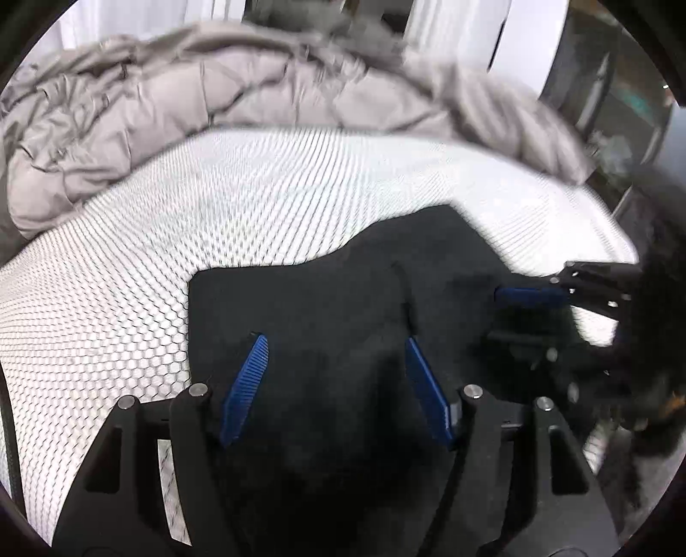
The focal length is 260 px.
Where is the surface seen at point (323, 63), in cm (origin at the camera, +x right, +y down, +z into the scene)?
(-2.8, -49.3, 47.7)

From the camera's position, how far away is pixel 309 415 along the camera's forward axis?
5.72 inches

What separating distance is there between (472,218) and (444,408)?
32.4cm

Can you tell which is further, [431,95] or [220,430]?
[431,95]

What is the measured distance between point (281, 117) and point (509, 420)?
56.0cm

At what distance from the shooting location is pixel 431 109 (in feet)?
1.77

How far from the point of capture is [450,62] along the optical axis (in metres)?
0.48

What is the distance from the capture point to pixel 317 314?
20.0cm

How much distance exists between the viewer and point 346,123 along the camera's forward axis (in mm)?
488

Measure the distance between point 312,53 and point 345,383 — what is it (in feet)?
2.21

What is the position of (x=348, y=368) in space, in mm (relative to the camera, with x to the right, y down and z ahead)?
(9, 67, 171)

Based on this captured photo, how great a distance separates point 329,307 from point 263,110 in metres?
0.45

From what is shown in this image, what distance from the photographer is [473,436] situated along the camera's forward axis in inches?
2.23

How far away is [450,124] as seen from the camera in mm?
556

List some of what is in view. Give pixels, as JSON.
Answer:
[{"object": "bed", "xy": [106, 278]}]

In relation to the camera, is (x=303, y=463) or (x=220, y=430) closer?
(x=220, y=430)

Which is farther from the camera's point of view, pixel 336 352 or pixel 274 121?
pixel 274 121

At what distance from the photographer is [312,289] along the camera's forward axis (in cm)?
21.5
